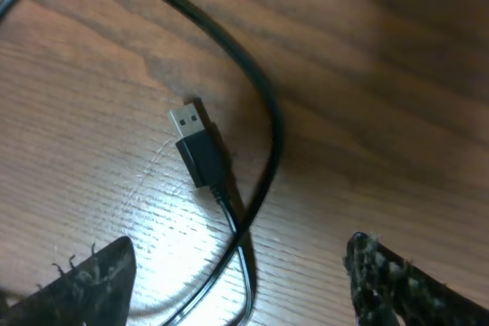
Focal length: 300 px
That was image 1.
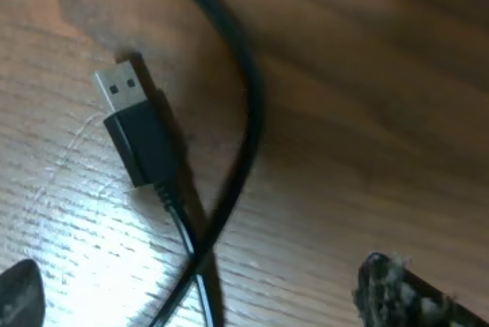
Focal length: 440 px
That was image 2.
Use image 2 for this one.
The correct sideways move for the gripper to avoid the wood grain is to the left.
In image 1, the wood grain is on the right.
